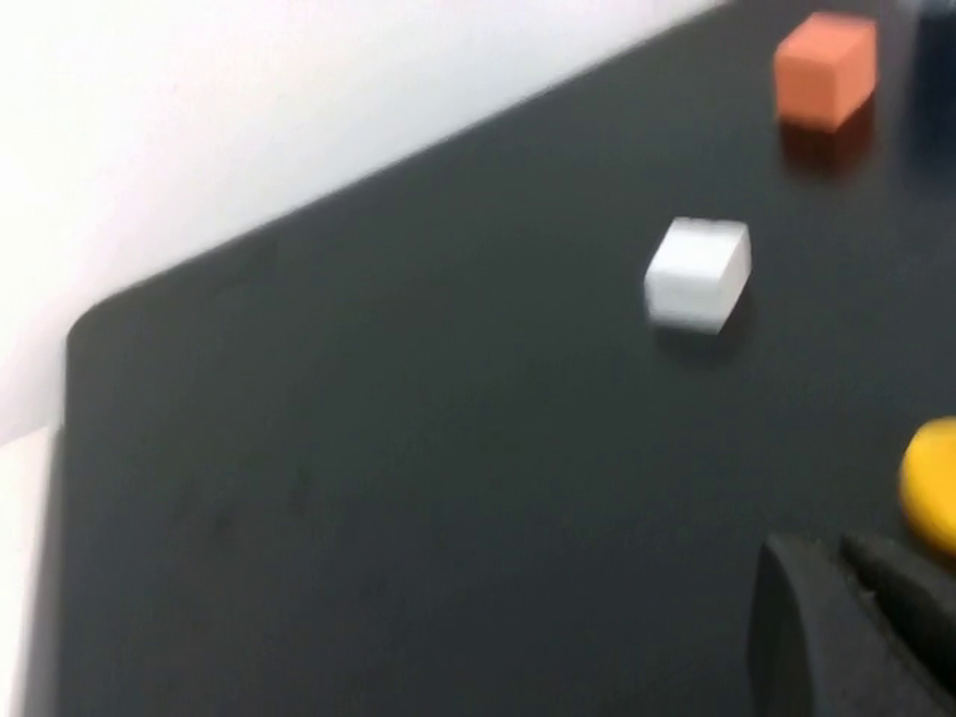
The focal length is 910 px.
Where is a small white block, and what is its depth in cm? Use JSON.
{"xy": [696, 274], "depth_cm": 39.6}
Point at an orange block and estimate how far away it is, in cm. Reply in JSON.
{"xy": [825, 67], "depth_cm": 46.9}
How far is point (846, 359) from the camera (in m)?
0.371
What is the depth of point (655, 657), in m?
0.305
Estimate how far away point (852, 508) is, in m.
0.324
